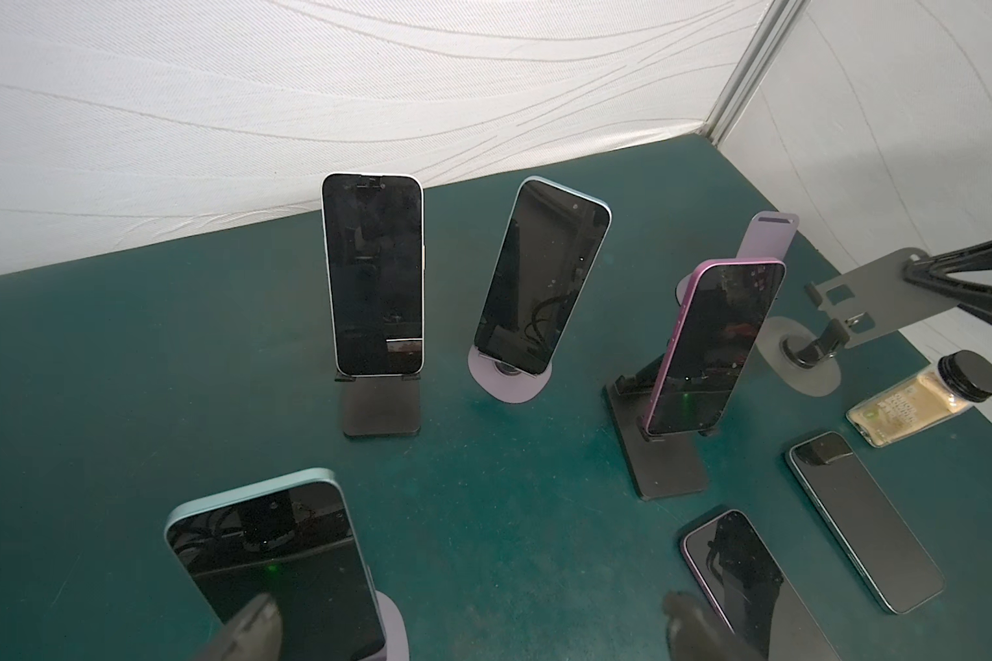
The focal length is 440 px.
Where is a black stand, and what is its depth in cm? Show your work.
Pixel: (383, 410)
Edges: (341, 407), (419, 405)
Size in the image = sqrt((419 - 341)**2 + (407 - 405)**2) = 78 px
Physical size ~ 7.1 cm
Distance = focal length * physical size / size in the image = 440 * 7.1 / 78 = 40.1 cm
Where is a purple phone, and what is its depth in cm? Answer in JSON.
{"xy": [713, 345], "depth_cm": 33.4}
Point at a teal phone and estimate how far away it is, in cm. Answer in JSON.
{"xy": [272, 572], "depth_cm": 20.5}
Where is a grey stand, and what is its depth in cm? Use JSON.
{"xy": [853, 296], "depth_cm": 35.8}
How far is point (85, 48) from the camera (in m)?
0.341
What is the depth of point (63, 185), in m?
0.410
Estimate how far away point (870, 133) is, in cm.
55.5
